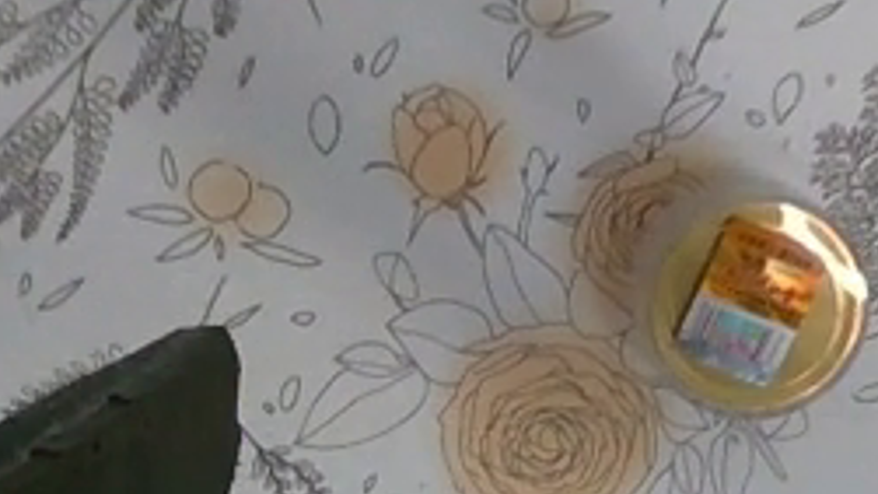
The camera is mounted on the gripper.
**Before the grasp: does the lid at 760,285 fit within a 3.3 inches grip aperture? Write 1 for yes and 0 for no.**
1

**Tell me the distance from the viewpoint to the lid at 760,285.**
9.0 inches or so.

